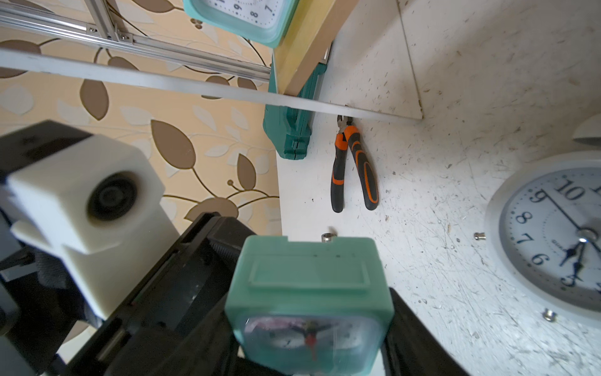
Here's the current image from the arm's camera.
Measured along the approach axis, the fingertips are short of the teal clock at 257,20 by 0.11 m.
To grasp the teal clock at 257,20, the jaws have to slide left.
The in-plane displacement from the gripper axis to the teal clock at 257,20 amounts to 0.03 m to the left and 0.12 m up.
